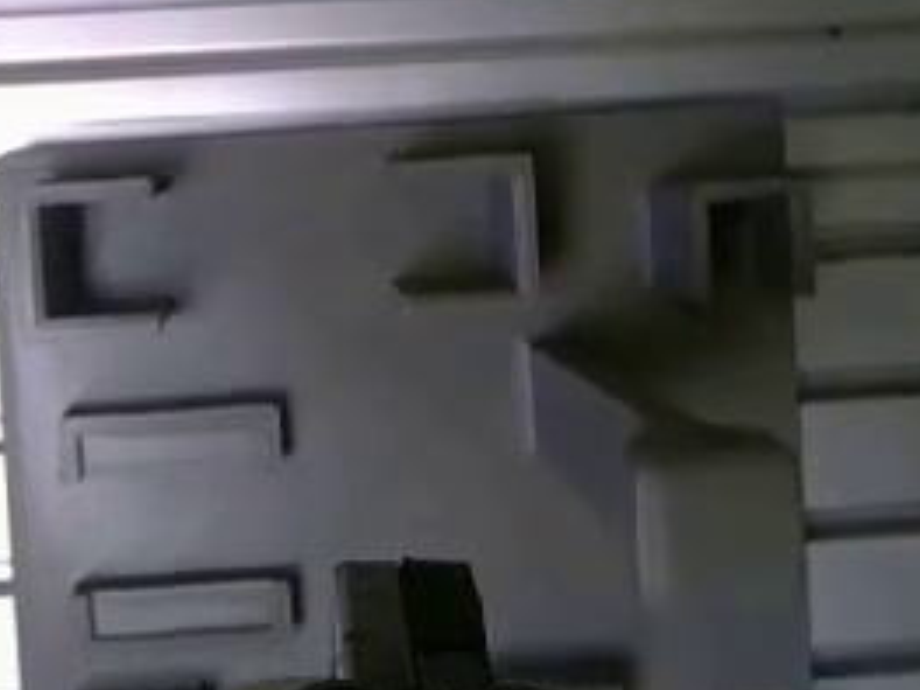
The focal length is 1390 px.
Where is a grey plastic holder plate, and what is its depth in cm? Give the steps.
Location: (491, 348)
Edge pixels: (11, 468), (796, 417)
Apparent size = sqrt((796 - 11)**2 + (468 - 417)**2) = 787 px
Real size ~ 21.4 cm
Depth = focal length * real size / apparent size = 1390 * 21.4 / 787 = 37.8 cm
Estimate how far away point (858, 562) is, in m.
0.385
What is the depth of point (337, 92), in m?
0.378
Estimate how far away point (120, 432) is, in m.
0.365
